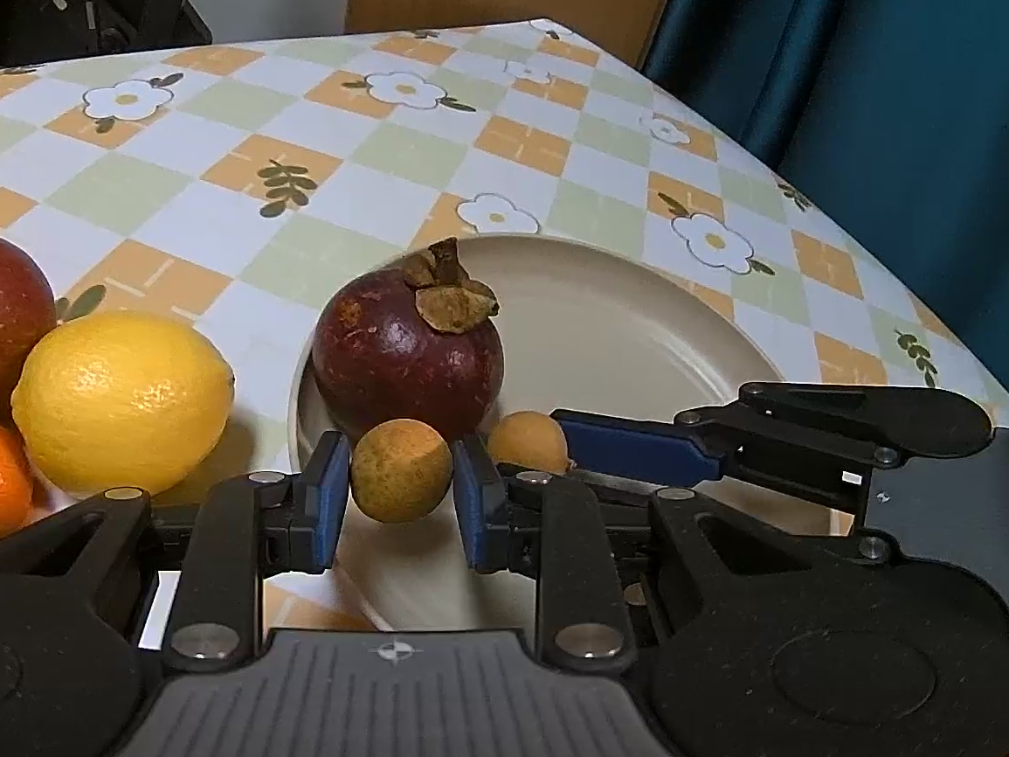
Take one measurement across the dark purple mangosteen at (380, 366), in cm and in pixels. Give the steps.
Physical size ≈ 5.1 cm
Edge pixels: (319, 390), (493, 323)
Size in pixels = √((493 − 319)² + (390 − 323)²) = 186 px
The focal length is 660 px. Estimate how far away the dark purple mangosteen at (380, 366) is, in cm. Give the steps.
Distance from the camera = focal length × physical size / size in pixels = 660 × 5.1 / 186 = 18.1 cm
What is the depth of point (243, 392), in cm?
20.6
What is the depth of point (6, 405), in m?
0.157
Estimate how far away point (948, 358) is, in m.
0.302
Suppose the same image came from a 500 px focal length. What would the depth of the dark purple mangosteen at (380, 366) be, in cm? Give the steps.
Distance from the camera = focal length × physical size / size in pixels = 500 × 5.1 / 186 = 13.7 cm
